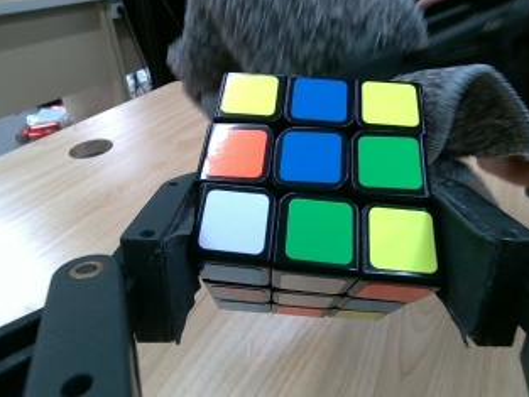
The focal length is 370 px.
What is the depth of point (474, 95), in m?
0.12
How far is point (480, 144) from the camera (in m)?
0.14
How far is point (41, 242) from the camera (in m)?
0.29
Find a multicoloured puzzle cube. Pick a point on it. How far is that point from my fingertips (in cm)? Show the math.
Where the fingertips would meet: pixel (305, 215), depth: about 11.2 cm
Multicoloured puzzle cube: pixel (315, 244), depth: about 8.1 cm
Forward = object depth - fingertip depth = 8.1 - 11.2 = -3.1 cm
Right of the fingertips: about -0.1 cm
Down from the fingertips: about 0.5 cm
Total distance = sqrt(forward^2 + right^2 + down^2) = sqrt((-3.1)^2 + (-0.1)^2 + 0.5^2) = 3.1 cm
